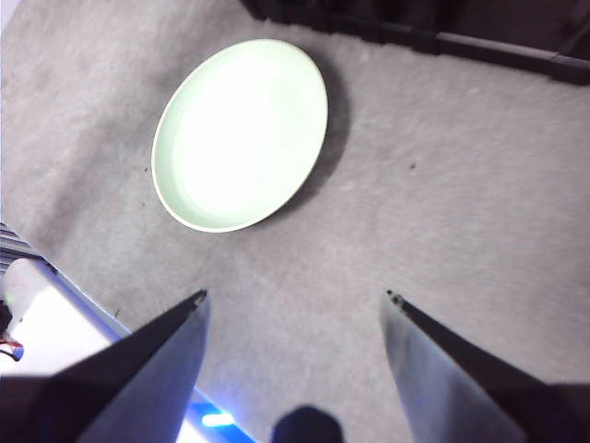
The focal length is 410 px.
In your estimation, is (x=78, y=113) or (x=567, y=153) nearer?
(x=567, y=153)

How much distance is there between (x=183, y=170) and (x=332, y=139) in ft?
0.540

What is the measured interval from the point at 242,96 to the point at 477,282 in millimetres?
293

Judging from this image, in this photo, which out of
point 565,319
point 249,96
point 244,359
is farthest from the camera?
point 249,96

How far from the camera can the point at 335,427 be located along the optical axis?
312mm

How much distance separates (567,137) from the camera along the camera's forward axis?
295 mm

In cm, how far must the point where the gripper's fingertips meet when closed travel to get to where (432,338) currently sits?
3.8

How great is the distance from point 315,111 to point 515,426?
345 mm

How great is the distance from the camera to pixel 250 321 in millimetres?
367

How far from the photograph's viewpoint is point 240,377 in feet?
1.170

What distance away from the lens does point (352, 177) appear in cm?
36.1

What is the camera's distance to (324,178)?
374 millimetres

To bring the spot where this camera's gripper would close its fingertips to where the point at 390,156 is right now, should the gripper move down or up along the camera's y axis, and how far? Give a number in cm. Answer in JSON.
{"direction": "up", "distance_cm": 8.3}

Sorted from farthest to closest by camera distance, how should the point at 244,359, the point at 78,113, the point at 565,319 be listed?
the point at 78,113 > the point at 244,359 > the point at 565,319

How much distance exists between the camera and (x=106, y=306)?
0.445 metres

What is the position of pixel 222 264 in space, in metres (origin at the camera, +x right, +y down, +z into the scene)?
(-0.076, 0.043, 0.398)

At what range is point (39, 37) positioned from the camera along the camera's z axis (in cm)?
66.2

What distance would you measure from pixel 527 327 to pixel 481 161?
0.123 m

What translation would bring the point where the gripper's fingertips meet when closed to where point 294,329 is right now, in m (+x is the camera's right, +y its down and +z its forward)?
(-0.008, 0.062, 0.224)

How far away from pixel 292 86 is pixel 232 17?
14.6cm

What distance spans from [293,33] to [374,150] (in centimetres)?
17.3

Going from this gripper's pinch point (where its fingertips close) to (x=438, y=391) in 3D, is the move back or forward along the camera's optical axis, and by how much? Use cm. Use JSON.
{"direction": "back", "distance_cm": 2.8}

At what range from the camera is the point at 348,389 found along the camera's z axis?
1.034ft

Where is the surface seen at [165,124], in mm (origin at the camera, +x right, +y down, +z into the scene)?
(-147, -103, 447)

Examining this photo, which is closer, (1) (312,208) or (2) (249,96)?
(1) (312,208)

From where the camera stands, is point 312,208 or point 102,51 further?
point 102,51

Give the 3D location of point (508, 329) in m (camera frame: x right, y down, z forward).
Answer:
(0.138, 0.074, 0.280)
